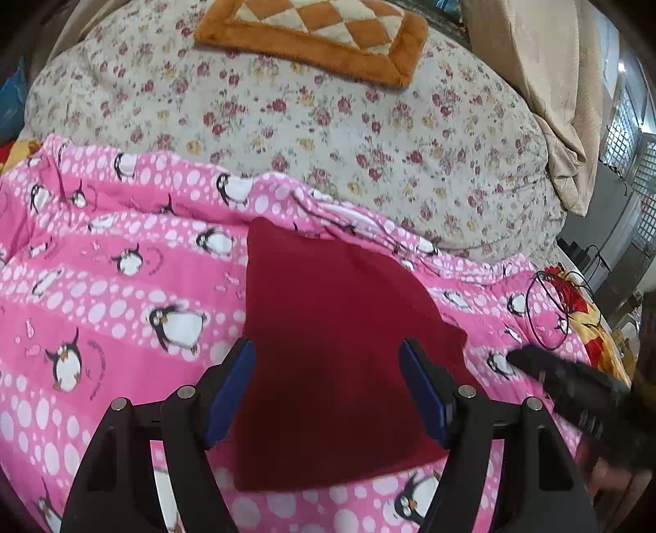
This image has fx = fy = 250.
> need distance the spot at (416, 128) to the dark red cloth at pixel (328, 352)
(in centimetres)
42.4 cm.
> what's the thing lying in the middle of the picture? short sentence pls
It's a dark red piece of cloth.
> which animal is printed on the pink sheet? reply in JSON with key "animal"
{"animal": "penguin"}
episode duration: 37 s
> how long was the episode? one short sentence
The episode lasted 37 s.
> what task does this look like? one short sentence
It looks like a cloth on a bed is being folded or laid out with a pair of grippers.
